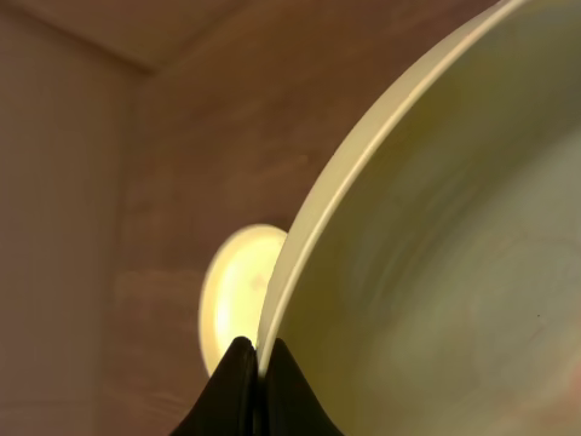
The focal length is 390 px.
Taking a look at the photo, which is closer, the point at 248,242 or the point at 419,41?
the point at 419,41

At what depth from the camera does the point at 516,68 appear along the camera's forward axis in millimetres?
87

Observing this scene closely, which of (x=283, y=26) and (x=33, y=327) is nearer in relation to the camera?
(x=283, y=26)

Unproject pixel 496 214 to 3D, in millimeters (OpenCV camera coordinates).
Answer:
(54, -1, 108)

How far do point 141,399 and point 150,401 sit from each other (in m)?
0.029

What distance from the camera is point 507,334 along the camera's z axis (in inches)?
5.03

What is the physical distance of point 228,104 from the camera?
510mm

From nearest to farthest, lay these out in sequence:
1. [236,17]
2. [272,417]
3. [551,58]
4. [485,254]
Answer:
[272,417] < [551,58] < [485,254] < [236,17]

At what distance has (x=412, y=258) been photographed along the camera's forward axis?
10.2 cm

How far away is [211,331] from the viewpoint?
43.6 centimetres

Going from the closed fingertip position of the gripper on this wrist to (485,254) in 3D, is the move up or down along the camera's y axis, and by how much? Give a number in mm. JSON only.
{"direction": "up", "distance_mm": 24}

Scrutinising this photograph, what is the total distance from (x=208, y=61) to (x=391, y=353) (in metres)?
0.542

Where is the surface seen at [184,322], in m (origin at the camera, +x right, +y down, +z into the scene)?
(-0.137, 0.135, 0.497)

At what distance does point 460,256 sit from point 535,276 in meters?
0.033

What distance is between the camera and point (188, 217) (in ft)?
1.745

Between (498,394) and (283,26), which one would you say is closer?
(498,394)

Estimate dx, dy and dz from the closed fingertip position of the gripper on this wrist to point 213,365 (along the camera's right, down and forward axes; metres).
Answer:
(-0.076, 0.126, 0.327)

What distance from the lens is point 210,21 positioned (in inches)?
22.86

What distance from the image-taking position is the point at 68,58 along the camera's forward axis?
2.130ft

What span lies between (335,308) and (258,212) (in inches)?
13.34

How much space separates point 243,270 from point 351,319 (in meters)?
0.329

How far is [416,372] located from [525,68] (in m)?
0.084

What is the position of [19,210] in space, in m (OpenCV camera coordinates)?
(-0.428, -0.013, 0.586)

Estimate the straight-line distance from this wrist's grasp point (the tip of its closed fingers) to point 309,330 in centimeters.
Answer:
1.5

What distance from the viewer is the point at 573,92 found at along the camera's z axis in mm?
98

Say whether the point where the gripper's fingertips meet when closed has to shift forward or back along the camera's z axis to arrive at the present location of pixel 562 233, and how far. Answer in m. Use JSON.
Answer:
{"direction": "forward", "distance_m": 0.025}

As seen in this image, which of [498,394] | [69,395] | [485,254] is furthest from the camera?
[69,395]
